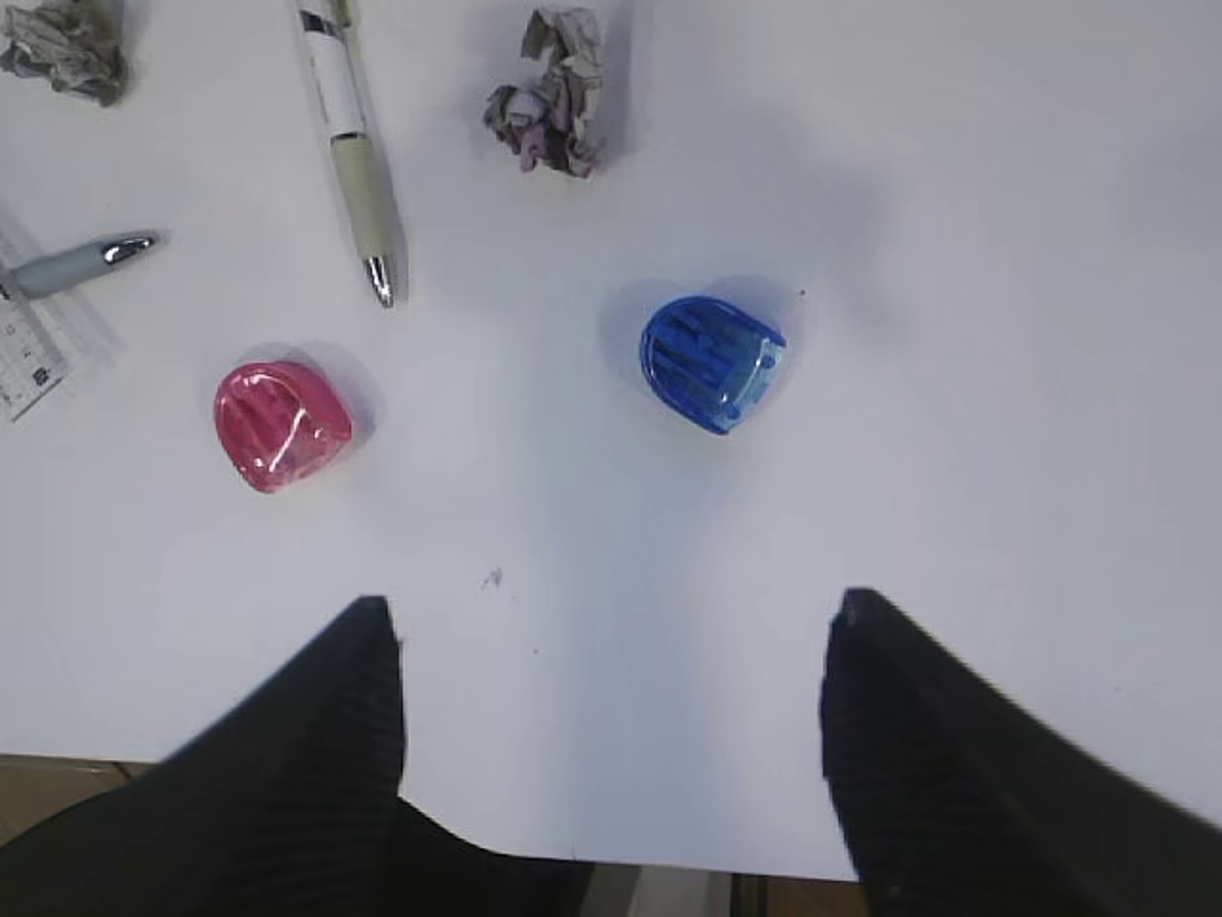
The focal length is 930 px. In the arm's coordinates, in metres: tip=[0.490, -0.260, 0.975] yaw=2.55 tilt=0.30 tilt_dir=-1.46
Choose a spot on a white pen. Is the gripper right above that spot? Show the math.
White pen: at (367, 195)
Spot straight below the gripper: (703, 401)
Error right in the picture ≈ -0.110 m
Error up in the picture ≈ 0.061 m
Picture right, in the arm's axes = (cos(yaw), sin(yaw)) = (cos(2.55), sin(2.55)) = (-0.830, 0.558)
Picture up, in the arm's axes = (-sin(yaw), cos(yaw)) = (-0.558, -0.830)
Move = error right · picture right + error up · picture up = -0.110 · (-0.830, 0.558) + 0.061 · (-0.558, -0.830) = (0.057, -0.112) m
Goal = tip + move = (0.490, -0.260) + (0.057, -0.112) = (0.547, -0.372) m
Distance to move = √(0.057² + (-0.112)²) = 0.126 m
Lined up (within 0.02 m)? 0.126 ≥ 0.02, so no
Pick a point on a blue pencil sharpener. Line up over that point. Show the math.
Blue pencil sharpener: at (711, 358)
Spot straight below the gripper: (703, 401)
Error right in the picture ≈ 0.002 m
Error up in the picture ≈ 0.013 m
Picture right, in the arm's axes = (cos(yaw), sin(yaw)) = (cos(2.55), sin(2.55)) = (-0.830, 0.558)
Picture up, in the arm's axes = (-sin(yaw), cos(yaw)) = (-0.558, -0.830)
Move = error right · picture right + error up · picture up = 0.002 · (-0.830, 0.558) + 0.013 · (-0.558, -0.830) = (-0.009, -0.010) m
Goal = tip + move = (0.490, -0.260) + (-0.009, -0.010) = (0.481, -0.270) m
Distance to move = √((-0.009)² + (-0.010)²) = 0.013 m
Lined up already (within 0.02 m)? 0.013 < 0.02, so yes
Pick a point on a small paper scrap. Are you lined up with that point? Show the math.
Small paper scrap: at (541, 119)
Spot straight below the gripper: (703, 401)
Error right in the picture ≈ -0.050 m
Error up in the picture ≈ 0.082 m
Picture right, in the arm's axes = (cos(yaw), sin(yaw)) = (cos(2.55), sin(2.55)) = (-0.830, 0.558)
Picture up, in the arm's axes = (-sin(yaw), cos(yaw)) = (-0.558, -0.830)
Move = error right · picture right + error up · picture up = -0.050 · (-0.830, 0.558) + 0.082 · (-0.558, -0.830) = (-0.004, -0.096) m
Goal = tip + move = (0.490, -0.260) + (-0.004, -0.096) = (0.486, -0.356) m
Distance to move = √((-0.004)² + (-0.096)²) = 0.096 m
Lined up (within 0.02 m)? 0.096 ≥ 0.02, so no
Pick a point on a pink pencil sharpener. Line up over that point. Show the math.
Pink pencil sharpener: at (281, 419)
Spot straight below the gripper: (703, 401)
Error right in the picture ≈ -0.137 m
Error up in the picture ≈ -0.010 m
Picture right, in the arm's axes = (cos(yaw), sin(yaw)) = (cos(2.55), sin(2.55)) = (-0.830, 0.558)
Picture up, in the arm's axes = (-sin(yaw), cos(yaw)) = (-0.558, -0.830)
Move = error right · picture right + error up · picture up = -0.137 · (-0.830, 0.558) + (-0.010) · (-0.558, -0.830) = (0.119, -0.068) m
Goal = tip + move = (0.490, -0.260) + (0.119, -0.068) = (0.609, -0.328) m
Distance to move = √(0.119² + (-0.068)²) = 0.137 m
Lined up already (within 0.02 m)? 0.137 ≥ 0.02, so no
